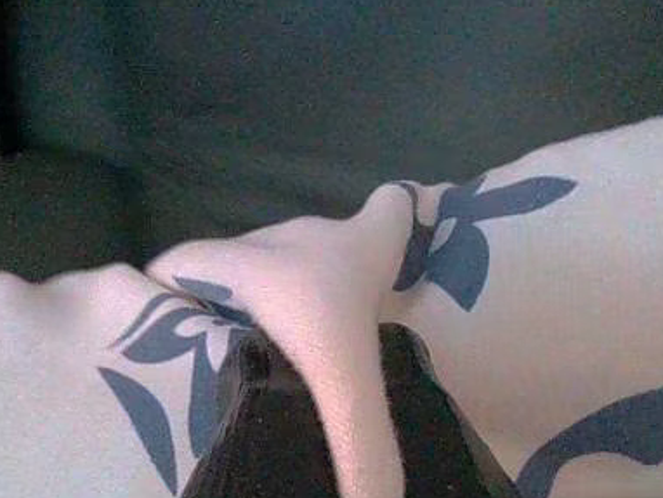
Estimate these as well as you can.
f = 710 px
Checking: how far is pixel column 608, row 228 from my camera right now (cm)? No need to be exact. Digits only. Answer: 12
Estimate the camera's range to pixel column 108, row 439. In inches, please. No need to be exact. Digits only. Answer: 4
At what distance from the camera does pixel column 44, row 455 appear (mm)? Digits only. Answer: 112
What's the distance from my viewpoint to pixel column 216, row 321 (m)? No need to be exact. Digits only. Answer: 0.11
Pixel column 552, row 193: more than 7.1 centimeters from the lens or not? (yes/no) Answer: yes
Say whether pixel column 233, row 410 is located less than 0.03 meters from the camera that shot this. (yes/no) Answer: no
